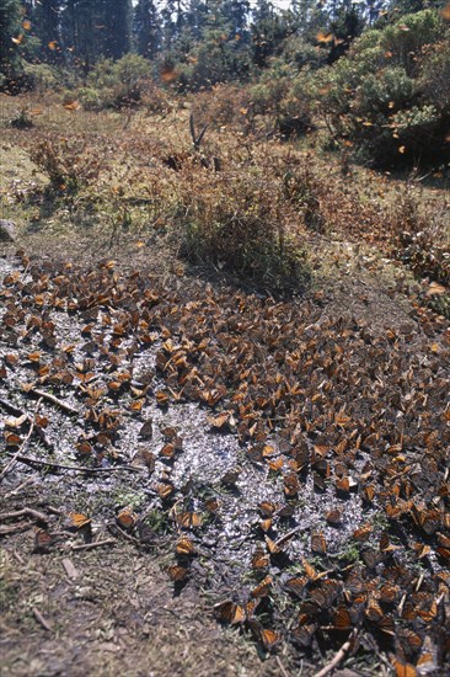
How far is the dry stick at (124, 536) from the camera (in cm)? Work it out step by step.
Edges: (107, 526), (140, 546)
True size: about 14.5 cm
Size in pixels = sqrt((140 - 107)^2 + (546 - 526)^2) = 39 px
Focal length: about 520 px
Depth = focal length * true size / size in pixels = 520 * 14.5 / 39 = 193.3 cm
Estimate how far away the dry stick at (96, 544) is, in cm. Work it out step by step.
Edges: (70, 549), (115, 541)
True size: about 17.2 cm
Size in pixels = sqrt((115 - 70)^2 + (549 - 541)^2) = 46 px
Depth = focal length * true size / size in pixels = 520 * 17.2 / 46 = 194.4 cm
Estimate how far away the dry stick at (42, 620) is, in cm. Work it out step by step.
Edges: (31, 606), (50, 631)
True size: about 9.5 cm
Size in pixels = sqrt((50 - 31)^2 + (631 - 606)^2) = 31 px
Depth = focal length * true size / size in pixels = 520 * 9.5 / 31 = 159.4 cm
